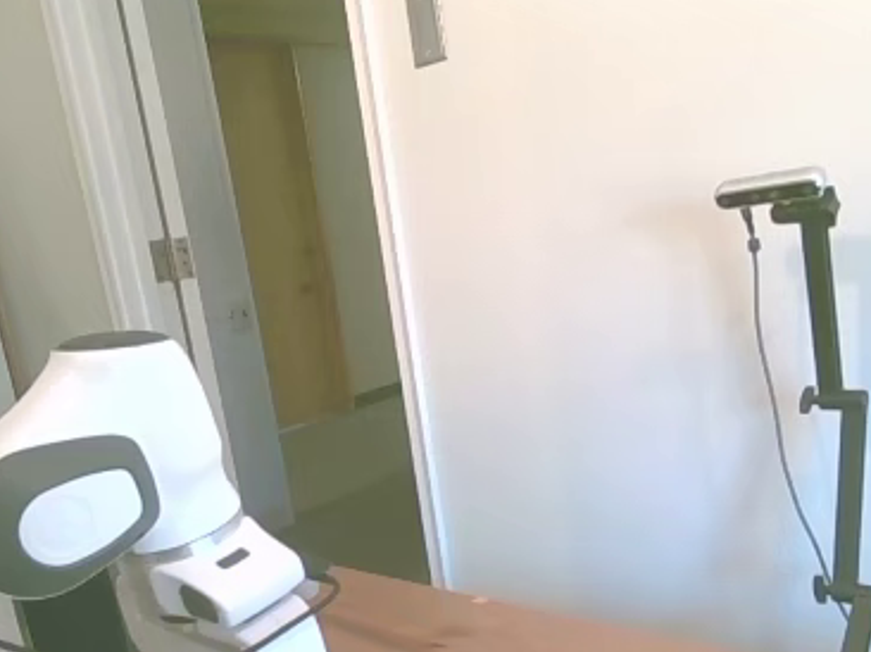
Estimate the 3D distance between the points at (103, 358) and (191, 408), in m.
0.060
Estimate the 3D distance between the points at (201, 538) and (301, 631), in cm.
8.7
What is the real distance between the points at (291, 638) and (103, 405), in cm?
18.2
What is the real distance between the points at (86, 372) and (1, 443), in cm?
6.2
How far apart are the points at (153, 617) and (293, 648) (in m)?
0.150
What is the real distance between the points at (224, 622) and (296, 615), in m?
0.045
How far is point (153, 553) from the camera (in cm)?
58.4
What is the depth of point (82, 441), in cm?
52.3
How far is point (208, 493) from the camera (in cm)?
59.5
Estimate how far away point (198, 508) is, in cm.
59.0
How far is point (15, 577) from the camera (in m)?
0.502
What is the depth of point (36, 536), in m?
0.500
